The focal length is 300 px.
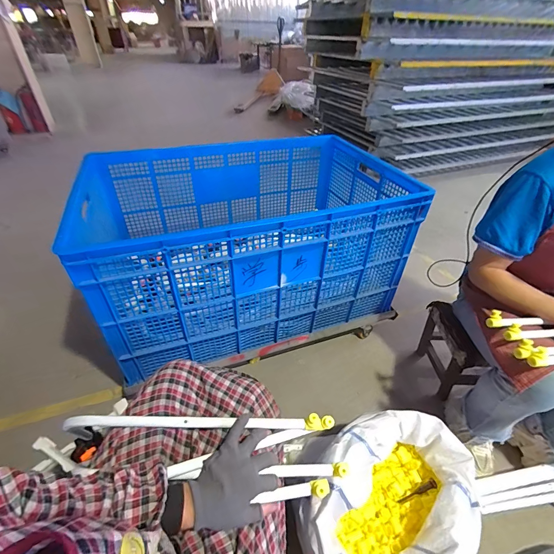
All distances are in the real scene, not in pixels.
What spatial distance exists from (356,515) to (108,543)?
678 millimetres

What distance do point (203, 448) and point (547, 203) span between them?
869 millimetres

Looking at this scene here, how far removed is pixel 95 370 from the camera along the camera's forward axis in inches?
43.79

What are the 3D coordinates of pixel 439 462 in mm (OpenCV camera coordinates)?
(393, 448, 722)

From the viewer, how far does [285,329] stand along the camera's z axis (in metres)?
1.081

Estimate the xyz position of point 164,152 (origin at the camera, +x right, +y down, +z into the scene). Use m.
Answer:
(-0.431, -0.478, 1.149)

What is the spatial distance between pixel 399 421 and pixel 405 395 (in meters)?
0.355

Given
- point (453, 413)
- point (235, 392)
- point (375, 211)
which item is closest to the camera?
point (235, 392)

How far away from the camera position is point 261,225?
29.32 inches

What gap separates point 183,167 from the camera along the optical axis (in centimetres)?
122.0

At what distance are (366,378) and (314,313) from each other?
12.37 inches

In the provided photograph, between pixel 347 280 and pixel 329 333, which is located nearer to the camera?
pixel 347 280

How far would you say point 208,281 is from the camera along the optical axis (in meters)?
0.812

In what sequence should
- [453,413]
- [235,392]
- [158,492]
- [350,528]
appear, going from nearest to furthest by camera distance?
1. [158,492]
2. [235,392]
3. [350,528]
4. [453,413]

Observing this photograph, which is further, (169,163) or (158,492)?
(169,163)

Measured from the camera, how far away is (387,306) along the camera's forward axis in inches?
47.62

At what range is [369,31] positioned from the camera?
88.46 inches

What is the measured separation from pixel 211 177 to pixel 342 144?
635 mm

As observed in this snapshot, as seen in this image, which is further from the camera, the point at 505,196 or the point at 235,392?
the point at 505,196

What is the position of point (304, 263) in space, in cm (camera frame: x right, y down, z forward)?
(8.4, -4.2, 90.5)

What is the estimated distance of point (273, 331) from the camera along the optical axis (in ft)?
3.481

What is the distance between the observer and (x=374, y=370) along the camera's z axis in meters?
1.132

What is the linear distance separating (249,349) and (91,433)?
529 mm
